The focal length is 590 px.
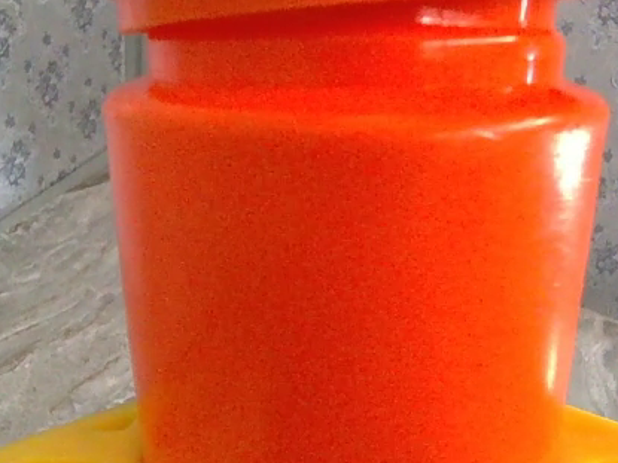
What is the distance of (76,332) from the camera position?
0.481 meters

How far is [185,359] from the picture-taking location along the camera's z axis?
5.4 centimetres

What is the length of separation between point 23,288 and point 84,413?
0.143 metres

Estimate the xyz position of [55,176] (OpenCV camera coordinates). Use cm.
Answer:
(-27.9, -6.1, 65.3)

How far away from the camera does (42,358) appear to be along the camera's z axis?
0.457 m

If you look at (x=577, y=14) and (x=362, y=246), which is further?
(x=577, y=14)

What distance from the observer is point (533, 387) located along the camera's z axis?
0.179 feet

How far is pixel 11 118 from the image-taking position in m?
0.559

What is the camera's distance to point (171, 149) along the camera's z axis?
0.048 meters

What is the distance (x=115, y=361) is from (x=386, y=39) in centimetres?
46.5

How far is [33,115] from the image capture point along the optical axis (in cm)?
58.6

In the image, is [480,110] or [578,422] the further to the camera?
[578,422]

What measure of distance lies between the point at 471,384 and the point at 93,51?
66.8cm

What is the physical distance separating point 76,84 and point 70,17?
0.074 meters

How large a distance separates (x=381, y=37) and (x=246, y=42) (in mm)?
11

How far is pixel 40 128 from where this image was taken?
60.3cm

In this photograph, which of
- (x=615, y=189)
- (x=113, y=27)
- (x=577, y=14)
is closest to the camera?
(x=577, y=14)

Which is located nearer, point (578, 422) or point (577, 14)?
point (578, 422)

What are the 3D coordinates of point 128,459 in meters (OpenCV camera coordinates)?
(-0.021, 0.026, 0.068)

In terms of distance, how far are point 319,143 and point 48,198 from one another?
630 mm

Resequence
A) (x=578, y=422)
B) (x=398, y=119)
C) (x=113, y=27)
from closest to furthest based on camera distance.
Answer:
(x=398, y=119), (x=578, y=422), (x=113, y=27)

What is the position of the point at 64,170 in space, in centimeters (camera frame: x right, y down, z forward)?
(-27.4, -6.9, 66.4)

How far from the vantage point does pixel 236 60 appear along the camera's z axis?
0.048 metres
